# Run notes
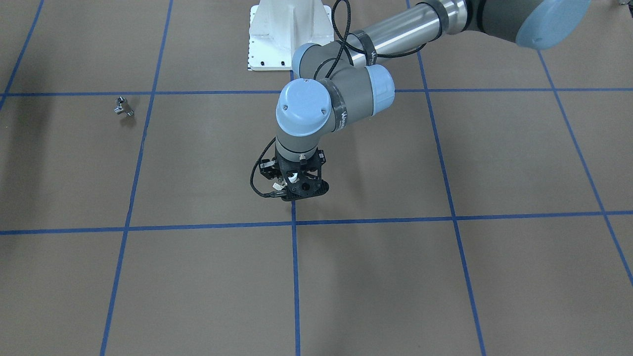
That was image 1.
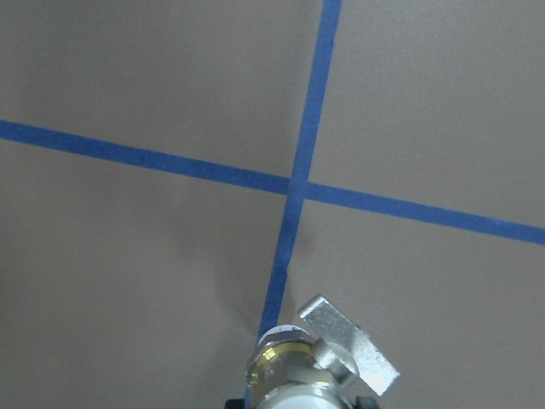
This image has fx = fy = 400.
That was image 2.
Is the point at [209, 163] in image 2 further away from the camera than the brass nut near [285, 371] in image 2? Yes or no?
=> yes
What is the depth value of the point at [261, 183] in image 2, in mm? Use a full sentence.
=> As far as I can tell, the point at [261, 183] in image 2 is 224 millimeters from the camera.
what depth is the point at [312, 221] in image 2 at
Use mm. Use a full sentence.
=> The range from the camera to the point at [312, 221] in image 2 is 229 millimeters.
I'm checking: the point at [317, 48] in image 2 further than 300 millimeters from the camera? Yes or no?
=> no
